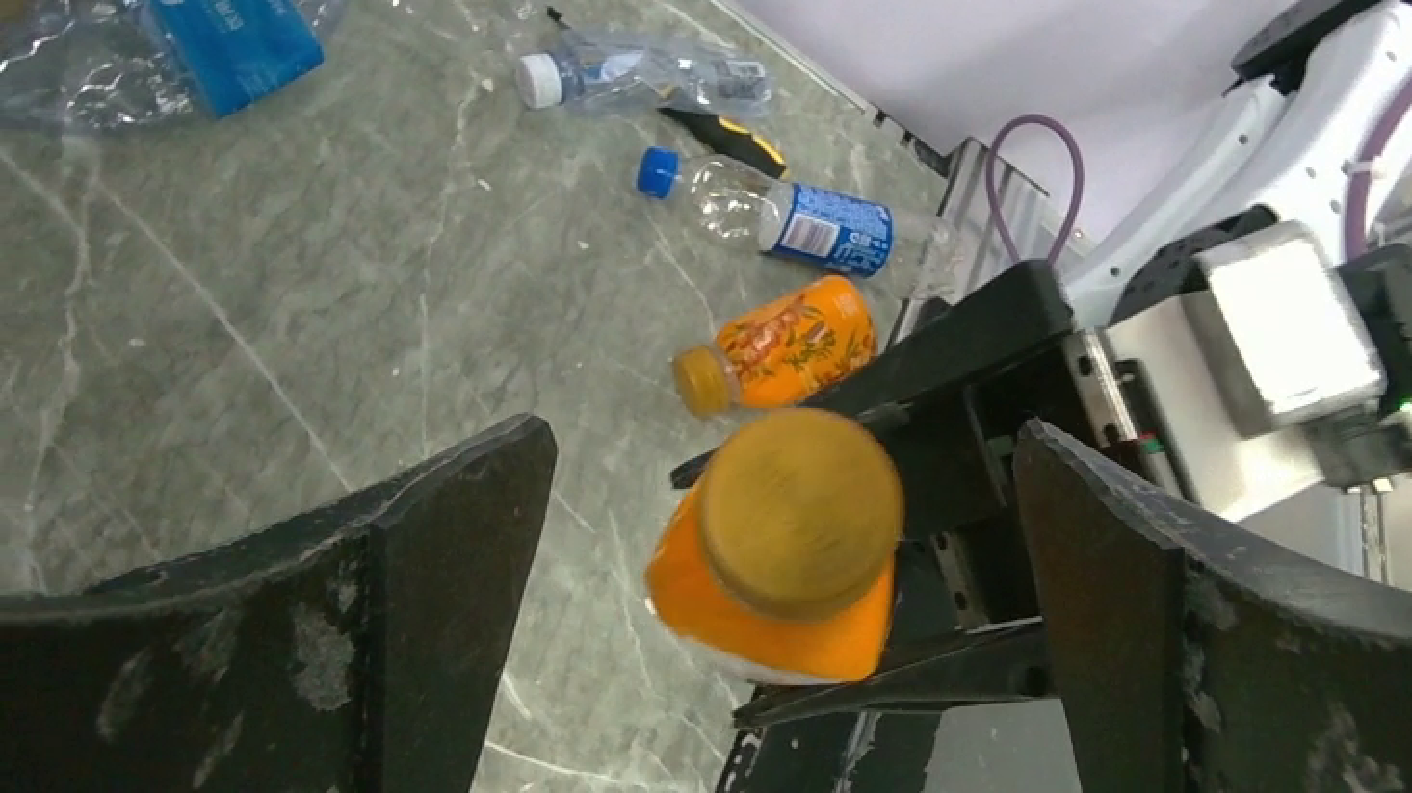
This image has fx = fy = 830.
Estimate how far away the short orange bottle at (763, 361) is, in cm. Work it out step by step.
Actual size: about 12.2 cm
Opposite edges: (684, 402), (868, 309)
Size in pixels = sqrt((868 - 684)^2 + (402 - 309)^2) = 206 px
Distance from the camera = focal length * actual size / size in pixels = 830 * 12.2 / 206 = 49.2 cm
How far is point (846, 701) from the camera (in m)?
0.22
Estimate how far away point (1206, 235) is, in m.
0.36
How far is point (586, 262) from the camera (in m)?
0.51
